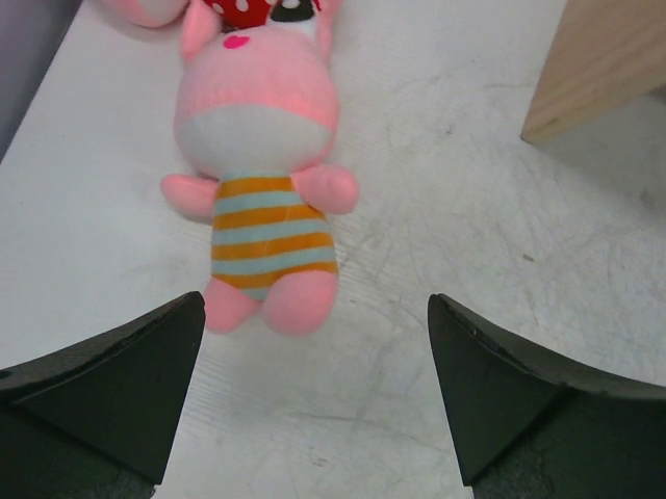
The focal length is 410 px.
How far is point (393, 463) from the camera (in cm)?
31.0
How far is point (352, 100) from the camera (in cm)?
32.0
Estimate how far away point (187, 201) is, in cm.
26.3
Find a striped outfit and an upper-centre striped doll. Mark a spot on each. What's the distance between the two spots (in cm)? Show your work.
Striped outfit: pixel (272, 236), depth ≈ 23.2 cm
Upper-centre striped doll: pixel (257, 96), depth ≈ 21.2 cm
Gap in the image plane ≈ 7.2 cm
Depth gap = 23.2 - 21.2 = 2.0 cm
Distance = √(gap in the image plane² + depth gap²) = √(7.2² + 2.0²) = 7.5 cm
